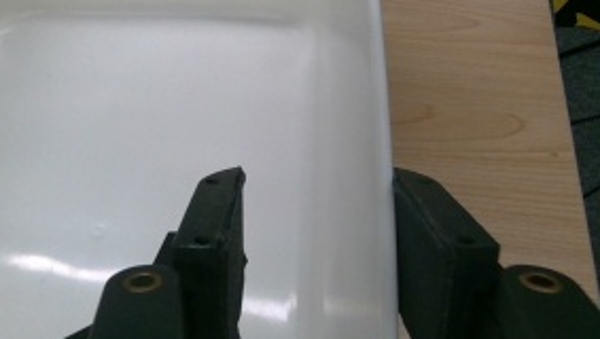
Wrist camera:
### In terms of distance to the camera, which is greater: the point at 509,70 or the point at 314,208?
The farther one is the point at 509,70.

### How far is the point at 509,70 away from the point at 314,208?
Close to 0.128 meters.

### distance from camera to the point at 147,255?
That's 0.187 meters.

